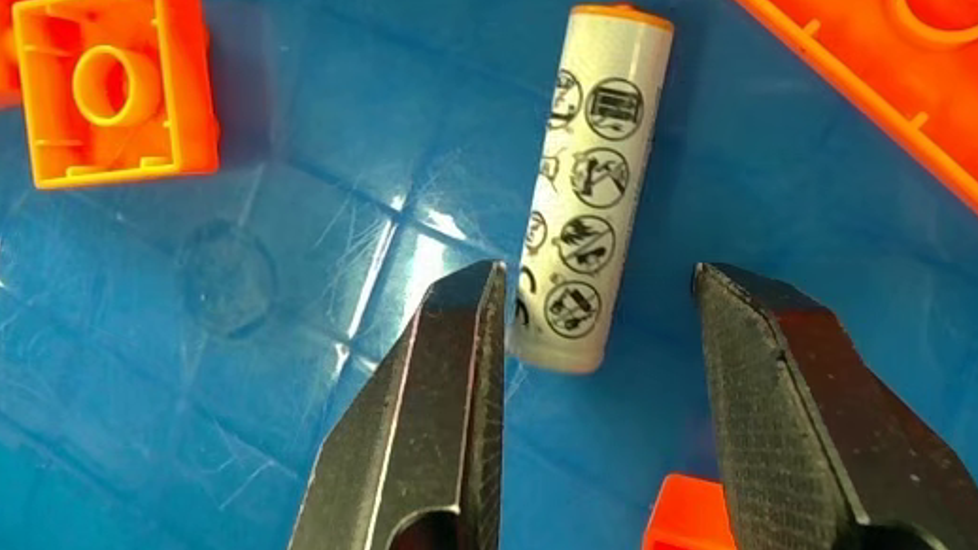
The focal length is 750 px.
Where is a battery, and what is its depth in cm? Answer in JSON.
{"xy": [597, 212], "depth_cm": 10.2}
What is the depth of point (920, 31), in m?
0.085
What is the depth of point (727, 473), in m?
0.085
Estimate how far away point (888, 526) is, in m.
0.057
